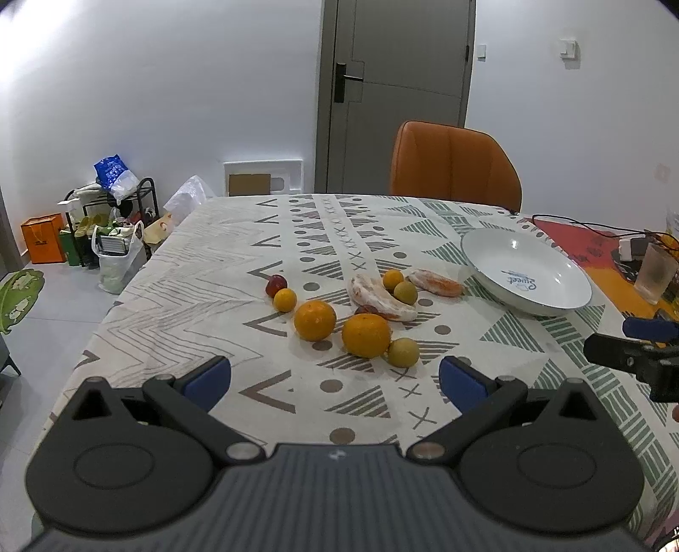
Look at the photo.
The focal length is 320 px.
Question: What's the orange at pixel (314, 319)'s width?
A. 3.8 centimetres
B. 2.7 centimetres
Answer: A

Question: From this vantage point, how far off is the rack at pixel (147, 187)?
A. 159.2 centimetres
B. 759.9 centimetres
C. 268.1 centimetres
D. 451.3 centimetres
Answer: A

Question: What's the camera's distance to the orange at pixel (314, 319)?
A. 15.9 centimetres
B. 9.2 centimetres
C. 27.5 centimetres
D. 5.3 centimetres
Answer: C

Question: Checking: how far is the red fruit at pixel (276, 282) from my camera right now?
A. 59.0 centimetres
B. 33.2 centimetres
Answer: B

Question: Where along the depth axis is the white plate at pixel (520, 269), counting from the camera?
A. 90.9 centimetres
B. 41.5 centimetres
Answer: B

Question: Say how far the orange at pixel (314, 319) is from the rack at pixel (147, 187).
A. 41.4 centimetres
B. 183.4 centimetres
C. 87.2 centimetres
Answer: B

